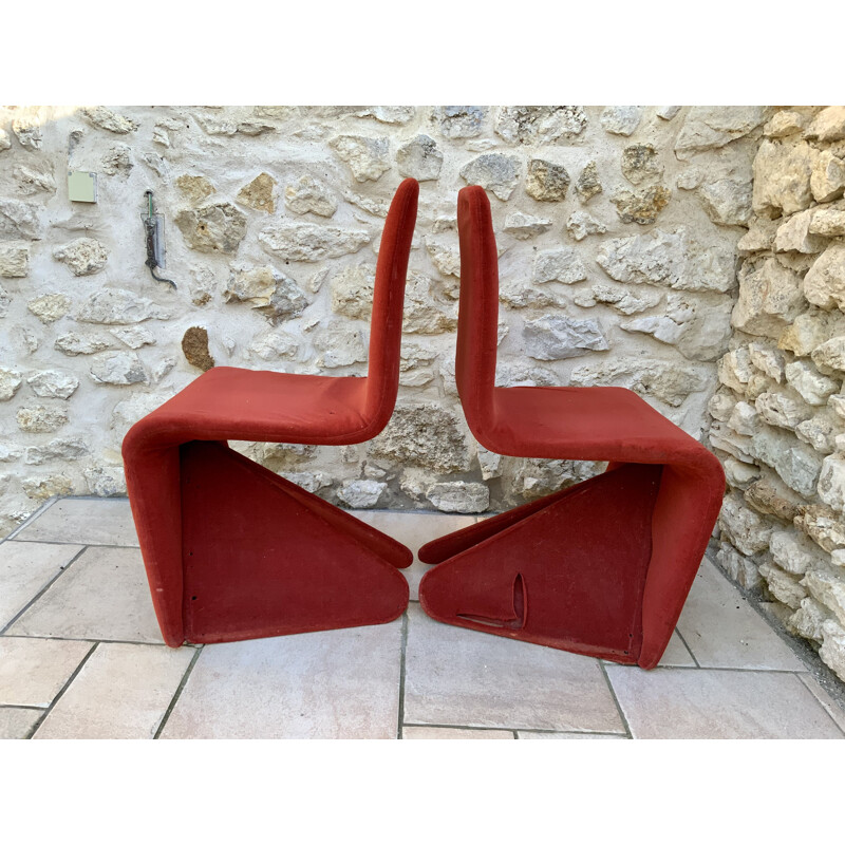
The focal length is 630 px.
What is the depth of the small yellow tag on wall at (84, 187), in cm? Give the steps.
Opposite edges: (82, 171), (82, 203)
True size ≈ 10.2 cm
Size in the image = 203 − 171 = 32 px
Distance from the camera = focal length × true size / size in the image = 630 × 10.2 / 32 = 200.8 cm
